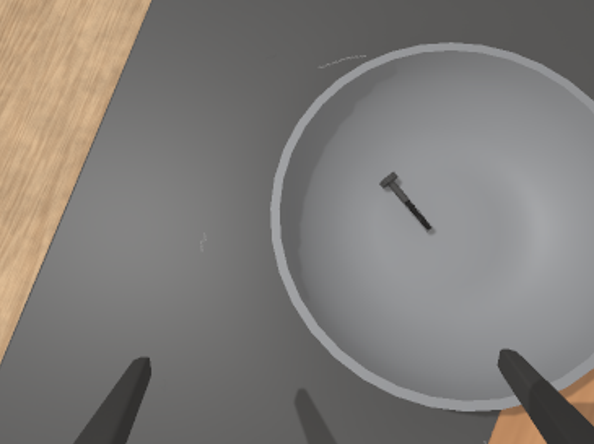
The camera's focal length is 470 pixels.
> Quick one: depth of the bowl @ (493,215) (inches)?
7.1in
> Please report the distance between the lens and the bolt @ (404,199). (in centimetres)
17.7cm
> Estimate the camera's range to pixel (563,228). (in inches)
6.7in
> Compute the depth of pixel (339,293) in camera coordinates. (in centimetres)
16.9cm
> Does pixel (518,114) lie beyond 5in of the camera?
yes
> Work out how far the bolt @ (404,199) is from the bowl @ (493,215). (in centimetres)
3.5cm
